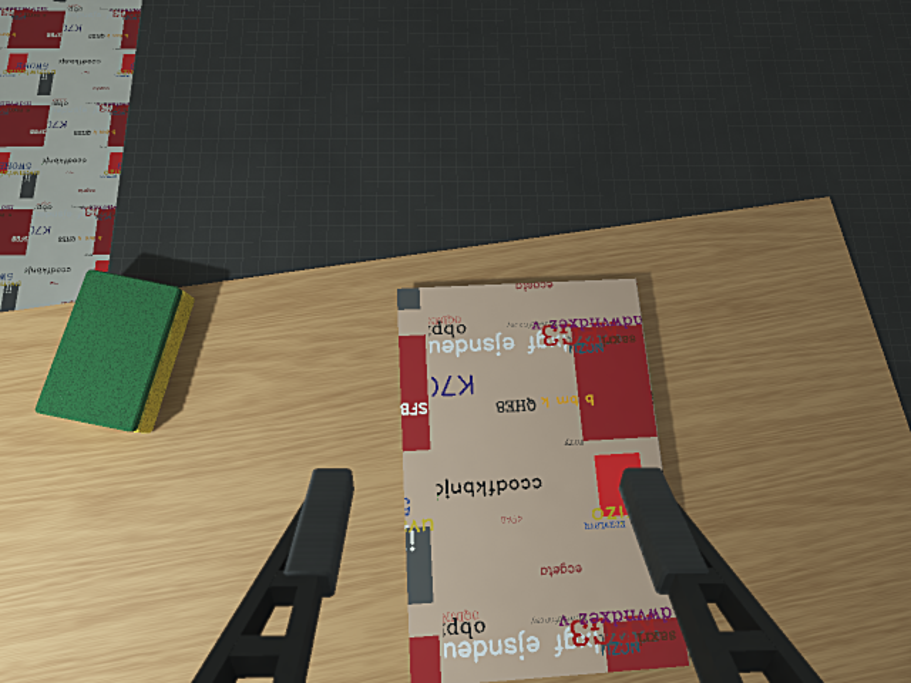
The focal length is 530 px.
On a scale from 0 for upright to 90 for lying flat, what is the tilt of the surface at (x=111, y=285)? about 90°
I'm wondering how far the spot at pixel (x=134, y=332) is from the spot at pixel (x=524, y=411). about 24.4cm
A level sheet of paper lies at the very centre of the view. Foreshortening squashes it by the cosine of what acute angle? about 13°
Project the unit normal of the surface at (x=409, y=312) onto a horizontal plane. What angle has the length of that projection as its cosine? about 90°
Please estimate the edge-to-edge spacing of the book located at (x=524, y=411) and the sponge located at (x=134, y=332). about 13.4cm
